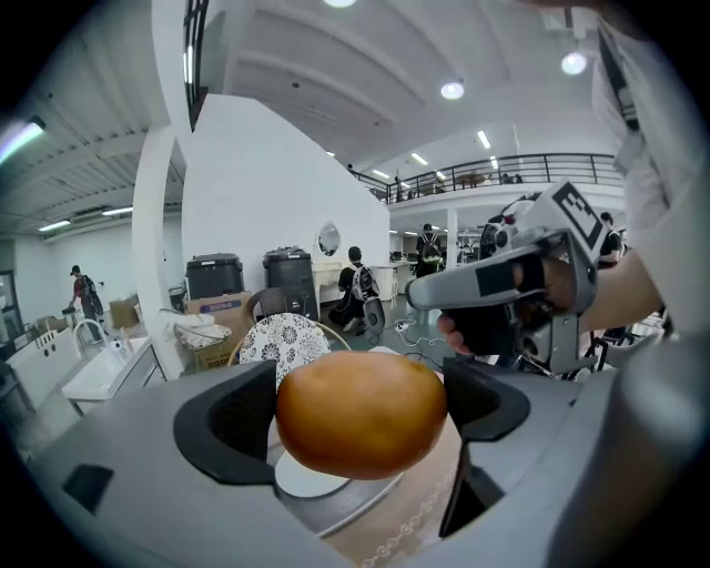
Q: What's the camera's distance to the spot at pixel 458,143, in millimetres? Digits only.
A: 4384
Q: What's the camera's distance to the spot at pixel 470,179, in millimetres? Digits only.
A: 3882
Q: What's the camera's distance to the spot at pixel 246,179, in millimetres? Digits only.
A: 1844
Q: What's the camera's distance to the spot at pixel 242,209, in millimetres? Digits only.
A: 1891
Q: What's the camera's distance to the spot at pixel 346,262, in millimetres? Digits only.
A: 3113
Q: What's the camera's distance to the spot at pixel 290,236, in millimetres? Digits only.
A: 2375
